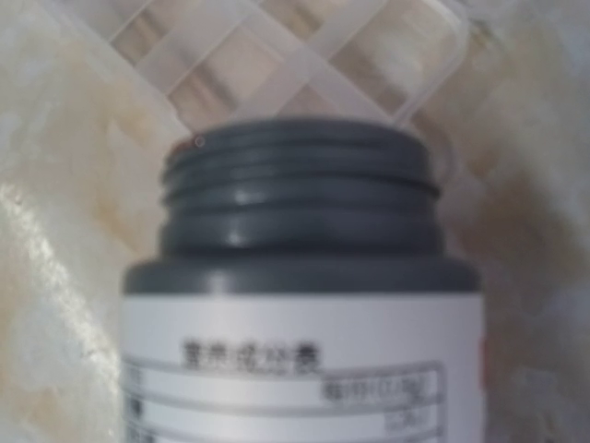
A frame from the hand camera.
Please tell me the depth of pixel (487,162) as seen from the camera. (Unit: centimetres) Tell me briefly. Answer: Pixel (487,162) sits 11.2 cm from the camera.
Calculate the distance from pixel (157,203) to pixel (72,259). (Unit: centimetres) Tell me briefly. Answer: The real-world distance between pixel (157,203) and pixel (72,259) is approximately 2.9 cm.
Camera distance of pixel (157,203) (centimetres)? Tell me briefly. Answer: Pixel (157,203) appears at a camera distance of 11.9 cm.
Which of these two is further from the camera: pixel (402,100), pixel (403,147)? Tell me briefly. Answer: Of pixel (402,100) and pixel (403,147), the camera is farther from pixel (402,100).
